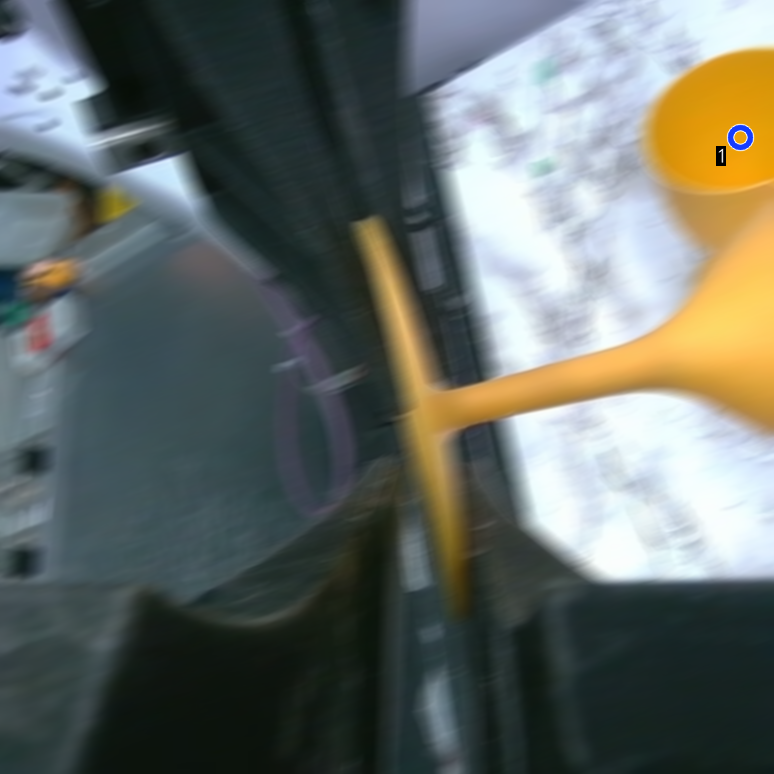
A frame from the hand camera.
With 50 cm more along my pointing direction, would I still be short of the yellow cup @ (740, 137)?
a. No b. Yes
a
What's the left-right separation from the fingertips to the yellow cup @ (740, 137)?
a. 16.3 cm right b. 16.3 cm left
a
